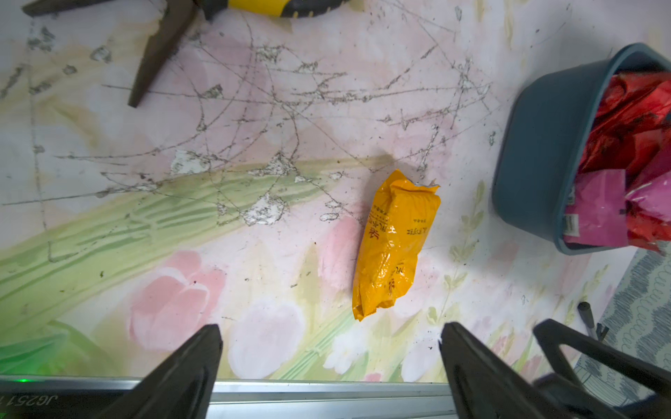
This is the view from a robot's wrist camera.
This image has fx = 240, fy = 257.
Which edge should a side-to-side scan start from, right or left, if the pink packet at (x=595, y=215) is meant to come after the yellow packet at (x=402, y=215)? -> Left
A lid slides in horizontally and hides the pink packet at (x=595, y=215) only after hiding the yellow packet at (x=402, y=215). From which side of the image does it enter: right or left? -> Left
